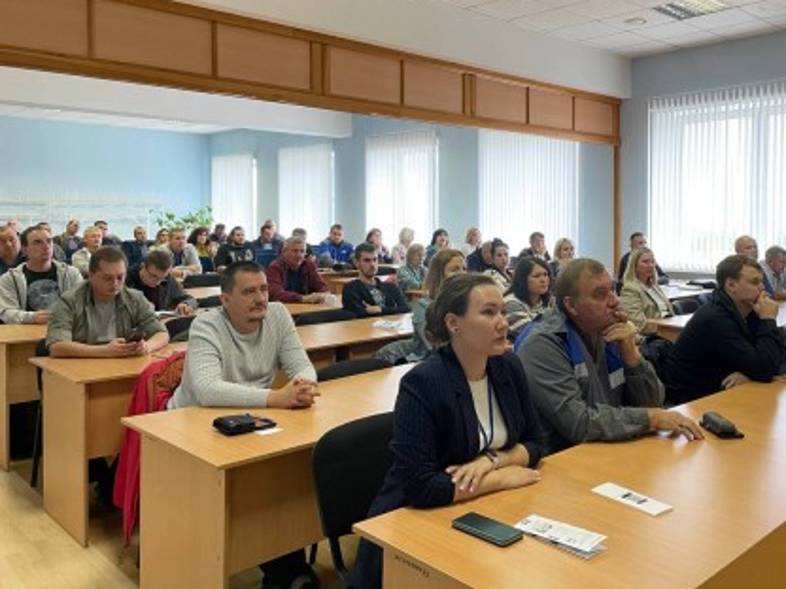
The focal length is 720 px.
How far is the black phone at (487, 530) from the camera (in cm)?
170.0
